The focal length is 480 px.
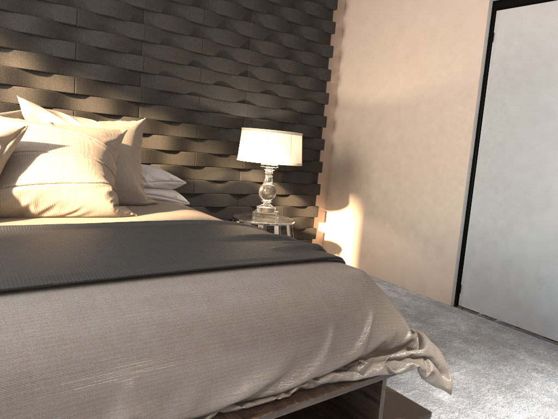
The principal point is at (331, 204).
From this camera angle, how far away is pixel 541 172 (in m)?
2.96

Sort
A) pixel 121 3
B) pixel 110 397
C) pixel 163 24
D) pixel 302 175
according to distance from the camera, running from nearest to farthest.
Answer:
pixel 110 397, pixel 121 3, pixel 163 24, pixel 302 175

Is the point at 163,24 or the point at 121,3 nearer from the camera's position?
the point at 121,3

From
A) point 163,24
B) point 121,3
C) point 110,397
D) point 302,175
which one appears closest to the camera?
point 110,397

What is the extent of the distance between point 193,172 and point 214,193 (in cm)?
23

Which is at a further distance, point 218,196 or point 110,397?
point 218,196

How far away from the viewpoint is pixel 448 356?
99.0 inches

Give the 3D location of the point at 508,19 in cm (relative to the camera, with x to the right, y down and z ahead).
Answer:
(115, -120, 312)

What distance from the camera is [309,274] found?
5.54ft

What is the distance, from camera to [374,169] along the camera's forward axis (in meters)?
3.98

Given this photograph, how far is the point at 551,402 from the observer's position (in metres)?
2.13

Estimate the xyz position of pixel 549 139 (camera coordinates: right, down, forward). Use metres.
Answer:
(1.32, -0.40, 2.92)

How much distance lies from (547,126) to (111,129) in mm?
2468

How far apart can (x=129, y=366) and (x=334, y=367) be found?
0.65 m

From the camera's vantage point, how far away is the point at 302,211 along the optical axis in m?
4.22

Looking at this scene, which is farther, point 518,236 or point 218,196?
point 218,196

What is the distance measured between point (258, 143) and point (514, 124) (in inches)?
65.9

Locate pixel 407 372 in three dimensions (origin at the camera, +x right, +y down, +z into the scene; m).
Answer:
(0.36, 0.80, 2.28)

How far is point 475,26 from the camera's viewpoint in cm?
325

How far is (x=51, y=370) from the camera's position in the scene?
1.03 meters

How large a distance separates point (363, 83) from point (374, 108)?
274mm

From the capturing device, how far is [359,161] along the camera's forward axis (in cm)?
412

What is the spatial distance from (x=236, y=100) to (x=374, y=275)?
1779 mm
